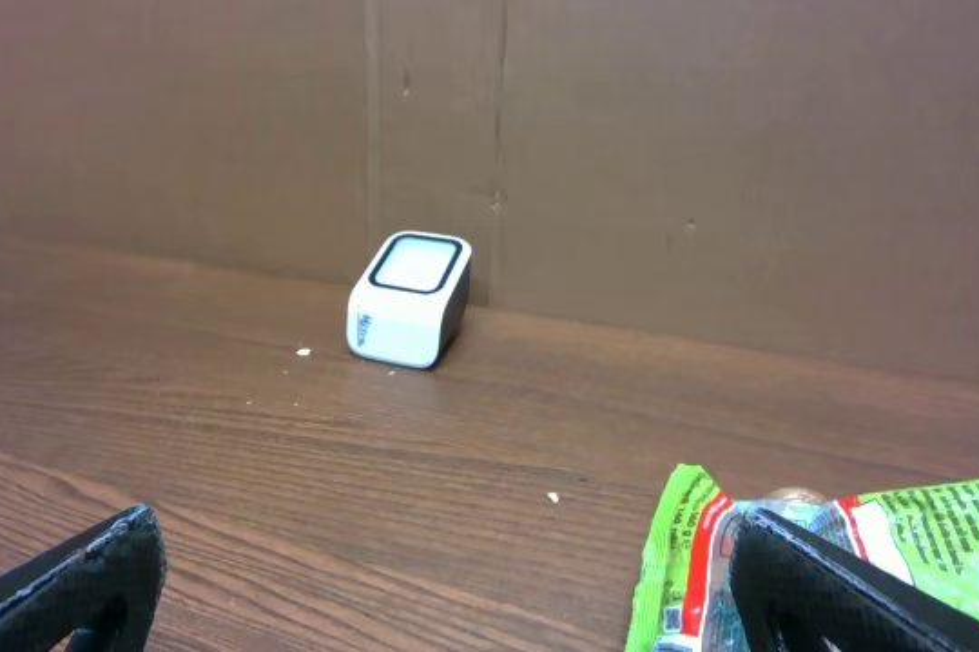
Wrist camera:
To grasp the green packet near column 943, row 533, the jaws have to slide right.
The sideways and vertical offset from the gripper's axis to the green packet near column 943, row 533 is 8 inches right and 4 inches down.
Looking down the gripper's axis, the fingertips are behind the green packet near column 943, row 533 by 4 inches.
